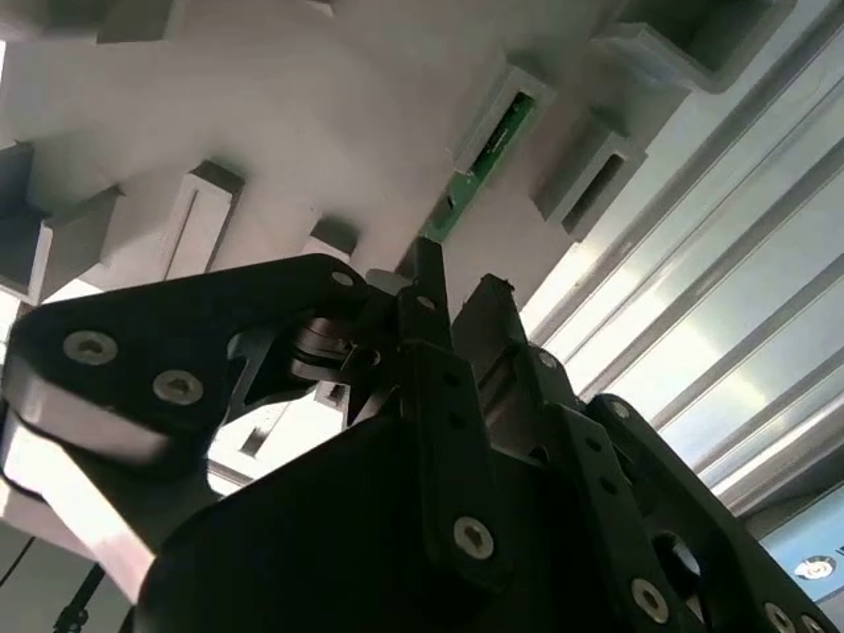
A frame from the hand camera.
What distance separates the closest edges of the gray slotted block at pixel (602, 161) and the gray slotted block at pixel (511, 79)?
roughly 2.1 cm
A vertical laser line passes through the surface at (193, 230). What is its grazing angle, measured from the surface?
roughly 84 deg
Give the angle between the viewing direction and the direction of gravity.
roughly 30 deg
